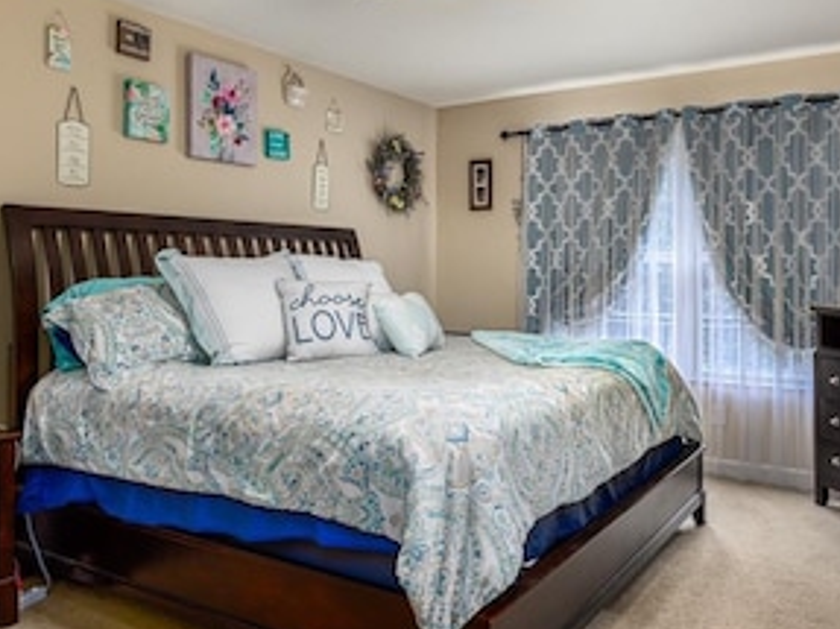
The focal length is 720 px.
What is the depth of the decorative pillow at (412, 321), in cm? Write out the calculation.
Opposite edges: (376, 324), (440, 324)
True span ≈ 29.7 cm
Span in the image = 440 - 376 = 64 px
Distance from the camera = focal length × true span / span in the image = 720 × 29.7 / 64 = 334.1 cm
